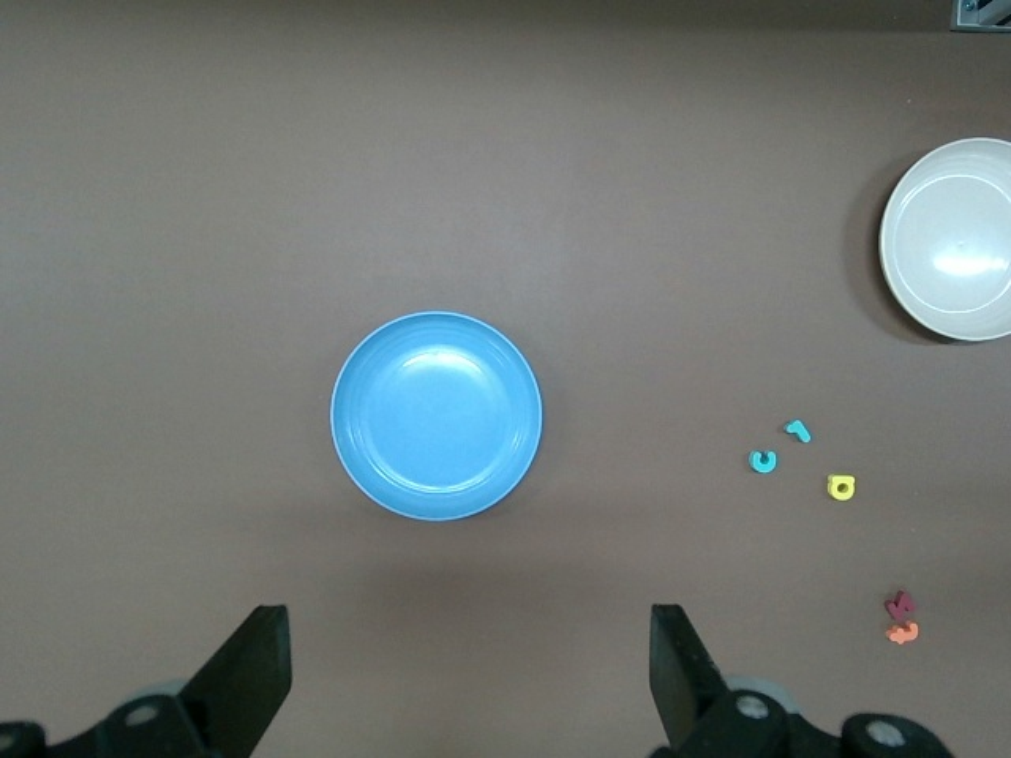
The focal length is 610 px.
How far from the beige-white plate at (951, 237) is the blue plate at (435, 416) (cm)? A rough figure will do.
55
